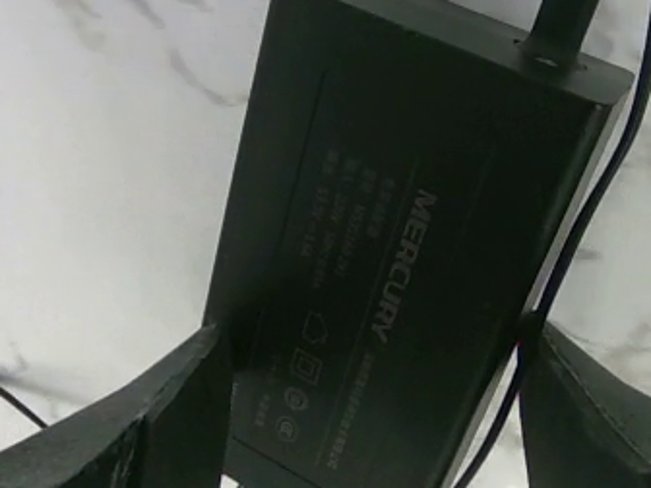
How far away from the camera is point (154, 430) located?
0.10 m

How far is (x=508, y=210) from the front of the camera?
11.4 centimetres

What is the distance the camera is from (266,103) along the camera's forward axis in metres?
0.13

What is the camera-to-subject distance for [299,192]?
0.13m

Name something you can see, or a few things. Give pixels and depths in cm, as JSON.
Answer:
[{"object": "smaller black box", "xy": [411, 223], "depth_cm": 12.2}]

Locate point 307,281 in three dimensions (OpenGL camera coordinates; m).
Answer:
(-0.003, -0.007, -0.135)

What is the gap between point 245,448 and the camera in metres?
0.15

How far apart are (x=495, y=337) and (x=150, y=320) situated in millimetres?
112

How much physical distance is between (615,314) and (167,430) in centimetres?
10.5

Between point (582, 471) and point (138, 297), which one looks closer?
point (582, 471)

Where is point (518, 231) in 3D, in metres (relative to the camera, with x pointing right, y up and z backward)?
(0.030, 0.002, -0.115)

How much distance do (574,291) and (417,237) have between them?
58 mm

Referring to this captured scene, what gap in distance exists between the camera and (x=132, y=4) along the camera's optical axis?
172mm

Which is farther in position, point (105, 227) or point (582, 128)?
point (105, 227)

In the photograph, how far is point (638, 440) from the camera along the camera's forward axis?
0.282 ft

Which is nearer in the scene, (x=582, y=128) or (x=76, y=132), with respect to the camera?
(x=582, y=128)

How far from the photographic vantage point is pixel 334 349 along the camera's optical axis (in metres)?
0.14
